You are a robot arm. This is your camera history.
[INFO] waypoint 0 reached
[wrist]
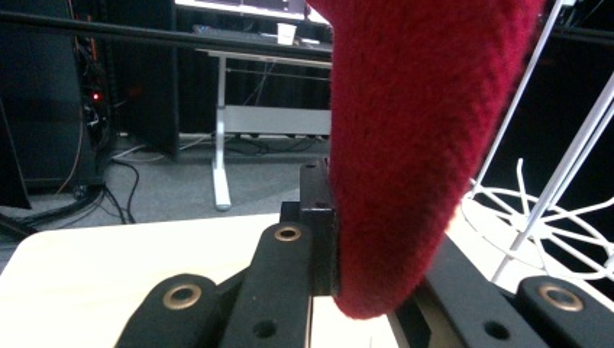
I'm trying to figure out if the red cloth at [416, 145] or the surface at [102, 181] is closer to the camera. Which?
red cloth at [416, 145]
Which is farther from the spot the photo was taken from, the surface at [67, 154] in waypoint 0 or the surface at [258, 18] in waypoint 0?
surface at [258, 18] in waypoint 0
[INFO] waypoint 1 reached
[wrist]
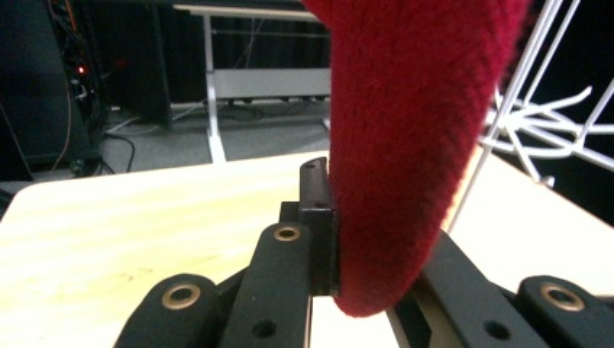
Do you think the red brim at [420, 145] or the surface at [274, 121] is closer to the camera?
red brim at [420, 145]
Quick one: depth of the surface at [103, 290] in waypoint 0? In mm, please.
355
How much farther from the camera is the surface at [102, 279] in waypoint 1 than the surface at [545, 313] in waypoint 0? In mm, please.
264
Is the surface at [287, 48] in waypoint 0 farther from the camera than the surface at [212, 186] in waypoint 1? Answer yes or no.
Yes.
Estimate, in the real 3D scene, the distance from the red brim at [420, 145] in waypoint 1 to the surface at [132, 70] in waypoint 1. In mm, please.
1835
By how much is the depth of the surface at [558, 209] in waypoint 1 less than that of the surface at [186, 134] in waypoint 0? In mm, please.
1463
